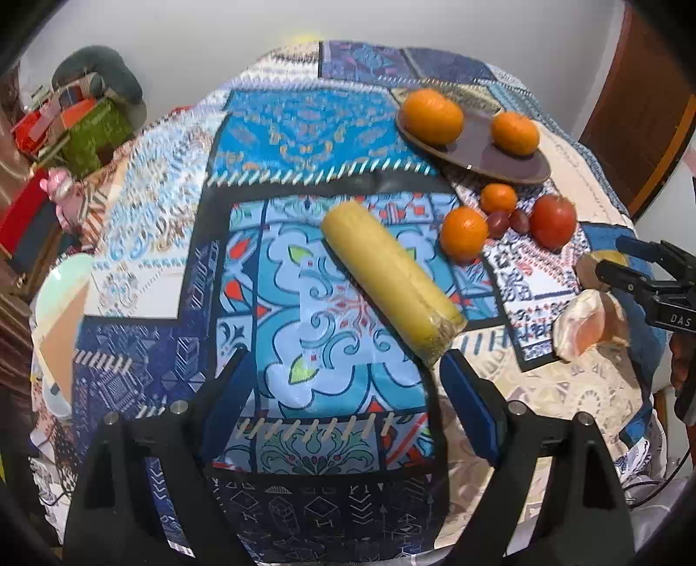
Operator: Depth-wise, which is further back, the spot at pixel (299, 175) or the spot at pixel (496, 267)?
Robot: The spot at pixel (299, 175).
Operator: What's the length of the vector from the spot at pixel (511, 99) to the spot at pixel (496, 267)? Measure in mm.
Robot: 516mm.
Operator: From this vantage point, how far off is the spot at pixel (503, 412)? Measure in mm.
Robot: 67mm.
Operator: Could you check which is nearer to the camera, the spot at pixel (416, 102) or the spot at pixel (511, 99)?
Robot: The spot at pixel (416, 102).
